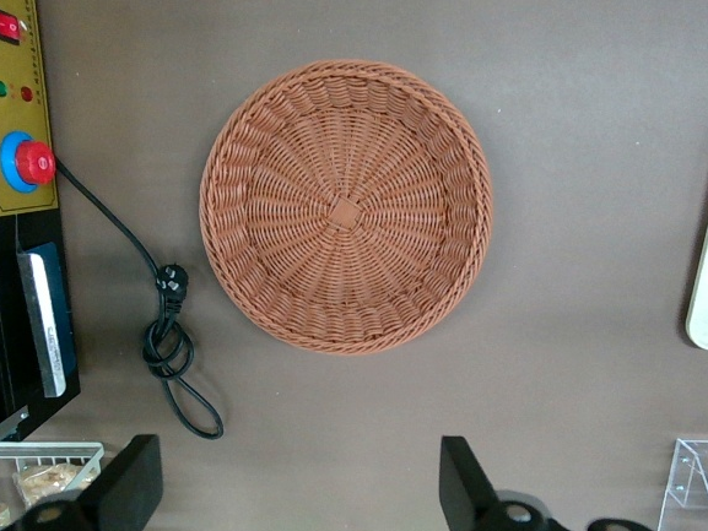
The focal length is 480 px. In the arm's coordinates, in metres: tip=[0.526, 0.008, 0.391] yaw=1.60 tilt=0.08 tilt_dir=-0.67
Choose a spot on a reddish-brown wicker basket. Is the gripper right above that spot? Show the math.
Reddish-brown wicker basket: at (345, 205)
Going straight down, the gripper lands at: (344, 260)
Gap right in the picture ≈ 0.002 m
Gap up in the picture ≈ 0.061 m
Picture right, in the arm's axes = (cos(yaw), sin(yaw)) = (cos(1.60), sin(1.60)) = (-0.029, 1.000)
Picture up, in the arm's axes = (-sin(yaw), cos(yaw)) = (-1.000, -0.029)
Move = gap right × picture right + gap up × picture up = 0.002 × (-0.029, 1.000) + 0.061 × (-1.000, -0.029) = (-0.061, 0.000) m
Goal = tip + move = (0.526, 0.008) + (-0.061, 0.000) = (0.465, 0.008) m
Distance to move = √((-0.061)² + 0.000²) = 0.061 m
Lined up (within 0.02 m)? 0.061 ≥ 0.02, so no
